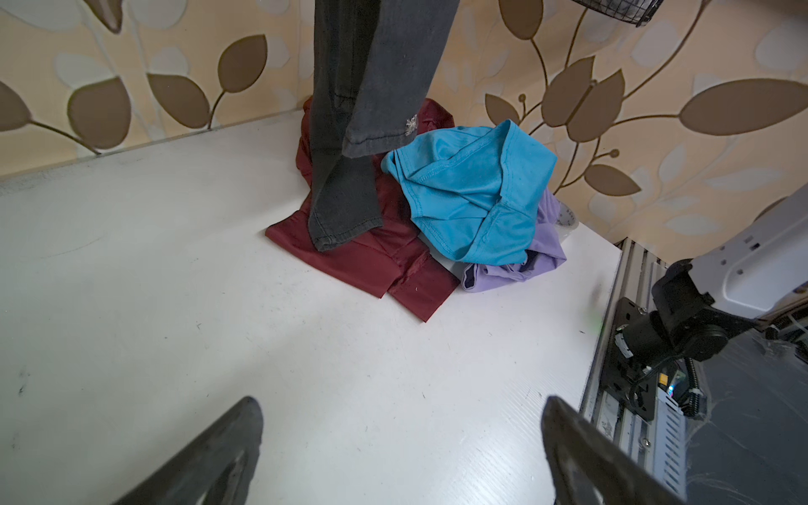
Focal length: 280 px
The 3D distance between the maroon shirt located at [385, 261] and the teal garment located at [472, 176] comes to 7.4 inches.
The photo places the teal garment at a depth of 17.4 inches.
For the teal garment, the width is 10.3 inches.
The photo places the lavender shirt located at [484, 277] at a depth of 16.9 inches.
